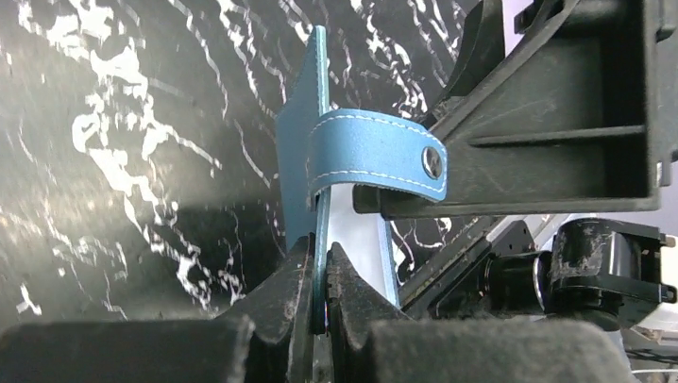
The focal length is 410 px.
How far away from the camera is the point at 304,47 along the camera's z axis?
14.03 inches

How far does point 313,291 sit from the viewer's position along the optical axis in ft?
0.381

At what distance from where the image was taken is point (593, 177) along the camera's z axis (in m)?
0.136

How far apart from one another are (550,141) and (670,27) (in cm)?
4.6

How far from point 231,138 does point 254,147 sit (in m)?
0.018

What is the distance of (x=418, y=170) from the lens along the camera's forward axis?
118mm

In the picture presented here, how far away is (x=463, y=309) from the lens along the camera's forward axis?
15.78 inches

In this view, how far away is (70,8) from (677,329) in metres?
0.486

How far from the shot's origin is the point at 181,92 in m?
0.277

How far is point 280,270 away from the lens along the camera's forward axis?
112 mm

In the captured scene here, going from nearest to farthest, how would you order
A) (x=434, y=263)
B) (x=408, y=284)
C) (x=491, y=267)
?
1. (x=408, y=284)
2. (x=434, y=263)
3. (x=491, y=267)

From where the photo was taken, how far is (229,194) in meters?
0.281

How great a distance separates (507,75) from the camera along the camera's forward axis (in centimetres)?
13.2

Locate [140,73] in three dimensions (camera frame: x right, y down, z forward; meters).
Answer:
(-0.130, -0.077, 0.263)

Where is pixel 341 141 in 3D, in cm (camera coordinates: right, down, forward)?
(0.1, -1.4, 11.4)

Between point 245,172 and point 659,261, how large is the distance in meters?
0.326

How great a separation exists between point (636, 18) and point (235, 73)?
0.818ft

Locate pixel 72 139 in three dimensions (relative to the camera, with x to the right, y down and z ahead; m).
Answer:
(-0.154, -0.030, 0.230)

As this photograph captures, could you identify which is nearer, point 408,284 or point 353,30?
point 408,284

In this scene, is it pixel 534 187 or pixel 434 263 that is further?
pixel 434 263

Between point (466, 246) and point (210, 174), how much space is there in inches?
10.90

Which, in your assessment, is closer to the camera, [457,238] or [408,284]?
[408,284]

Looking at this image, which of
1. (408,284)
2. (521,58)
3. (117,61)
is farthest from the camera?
(408,284)
